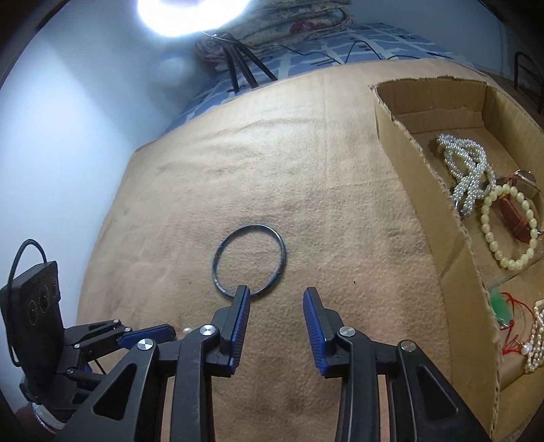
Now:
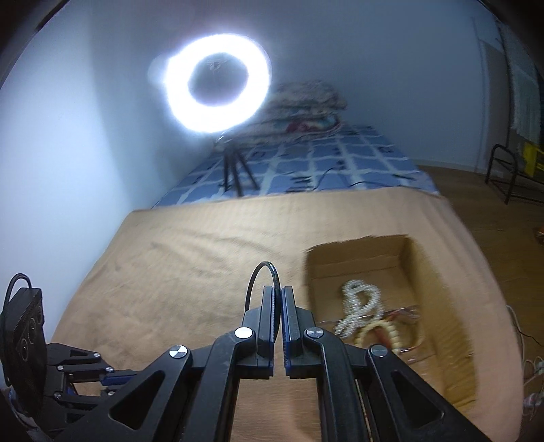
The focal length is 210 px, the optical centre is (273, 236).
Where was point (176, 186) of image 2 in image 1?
[180, 114]
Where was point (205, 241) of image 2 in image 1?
[222, 138]
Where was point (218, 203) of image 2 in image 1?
[230, 101]
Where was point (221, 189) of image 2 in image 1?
[232, 93]
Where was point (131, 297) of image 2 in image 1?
[140, 235]
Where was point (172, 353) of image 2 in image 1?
on the gripper
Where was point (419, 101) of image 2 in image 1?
out of view
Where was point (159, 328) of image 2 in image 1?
[173, 262]
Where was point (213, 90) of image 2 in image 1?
out of view
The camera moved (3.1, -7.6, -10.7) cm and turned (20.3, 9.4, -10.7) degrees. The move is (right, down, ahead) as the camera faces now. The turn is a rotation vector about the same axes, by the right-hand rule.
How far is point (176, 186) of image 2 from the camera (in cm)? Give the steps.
Same point in image 1: (180, 114)
Lens distortion: too large to triangulate
Depth by eye ≈ 82.8 cm
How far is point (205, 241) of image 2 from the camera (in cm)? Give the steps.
Same point in image 1: (222, 138)
Lens distortion: too large to triangulate
Depth by eye ≈ 44.6 cm
